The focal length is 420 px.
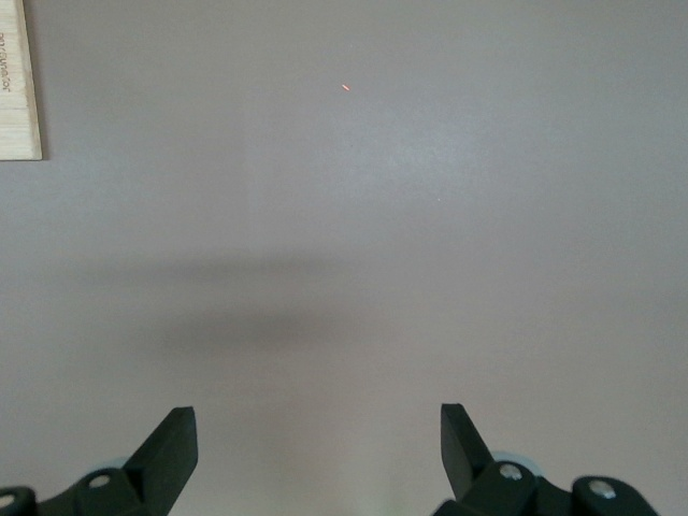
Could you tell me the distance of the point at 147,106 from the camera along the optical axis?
1.794 ft

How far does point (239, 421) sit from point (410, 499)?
0.938 feet

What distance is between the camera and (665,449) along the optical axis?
0.62m

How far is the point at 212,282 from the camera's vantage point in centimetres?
58.1

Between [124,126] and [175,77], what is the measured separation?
0.311ft

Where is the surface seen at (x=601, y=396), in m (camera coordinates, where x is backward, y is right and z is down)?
(-0.610, 0.377, 0.202)

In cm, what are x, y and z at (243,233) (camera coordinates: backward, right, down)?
(-57.2, -14.2, -3.6)

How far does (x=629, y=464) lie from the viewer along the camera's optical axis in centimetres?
62.6

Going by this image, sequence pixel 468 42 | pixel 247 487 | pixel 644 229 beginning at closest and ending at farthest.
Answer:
1. pixel 468 42
2. pixel 644 229
3. pixel 247 487

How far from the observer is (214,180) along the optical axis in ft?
1.84

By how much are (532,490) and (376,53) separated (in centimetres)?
54.8

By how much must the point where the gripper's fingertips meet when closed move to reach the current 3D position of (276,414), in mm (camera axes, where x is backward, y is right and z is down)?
(-445, -92, 168)

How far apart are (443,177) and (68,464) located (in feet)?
2.27

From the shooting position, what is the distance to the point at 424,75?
1.784 ft

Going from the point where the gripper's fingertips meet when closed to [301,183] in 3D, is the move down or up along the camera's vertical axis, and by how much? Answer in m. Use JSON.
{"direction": "up", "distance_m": 0.163}

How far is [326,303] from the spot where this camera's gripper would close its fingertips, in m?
0.42

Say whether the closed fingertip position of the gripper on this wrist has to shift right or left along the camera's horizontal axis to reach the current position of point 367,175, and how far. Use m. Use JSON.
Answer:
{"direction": "right", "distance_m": 0.038}

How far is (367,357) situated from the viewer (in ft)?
1.96

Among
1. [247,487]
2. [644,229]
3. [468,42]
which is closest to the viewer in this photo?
[468,42]

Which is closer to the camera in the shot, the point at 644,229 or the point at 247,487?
the point at 644,229

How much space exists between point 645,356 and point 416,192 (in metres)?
0.41

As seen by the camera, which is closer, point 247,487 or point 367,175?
point 367,175

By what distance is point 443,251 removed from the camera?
22.74 inches

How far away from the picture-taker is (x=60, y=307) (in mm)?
583

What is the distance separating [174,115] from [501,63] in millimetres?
437

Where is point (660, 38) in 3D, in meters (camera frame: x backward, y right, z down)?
(-0.539, 0.409, -0.289)
